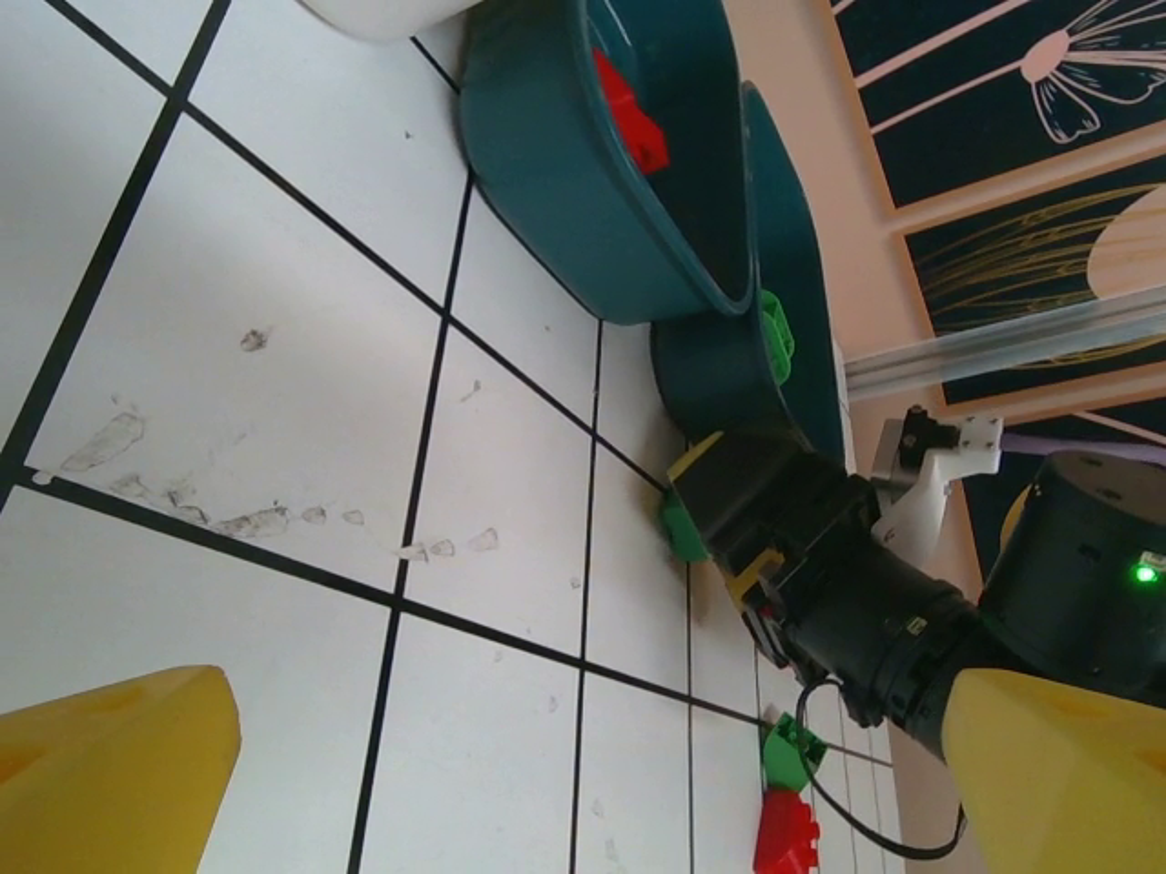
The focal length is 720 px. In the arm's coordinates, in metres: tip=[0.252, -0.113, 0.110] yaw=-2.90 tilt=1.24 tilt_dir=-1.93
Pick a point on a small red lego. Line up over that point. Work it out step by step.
Small red lego: pixel (787, 836)
Spot straight below the gripper: (148, 724)
Offset right in the image ≈ 0.350 m
Offset up in the image ≈ -0.038 m
Image right, in the arm's axes = (cos(yaw), sin(yaw)) = (cos(-2.90), sin(-2.90)) = (-0.971, -0.239)
Image up, in the arm's axes = (-sin(yaw), cos(yaw)) = (0.239, -0.971)
Move = offset right * image right + offset up * image up = 0.350 * (-0.971, -0.239) + (-0.038) * (0.239, -0.971) = (-0.349, -0.047) m
Goal = tip + move = (0.252, -0.113) + (-0.349, -0.047) = (-0.097, -0.160) m
Distance to move = sqrt((-0.349)^2 + (-0.047)^2) = 0.352 m
Lined up to begin with (within 0.02 m)? 0.352 >= 0.02, so no
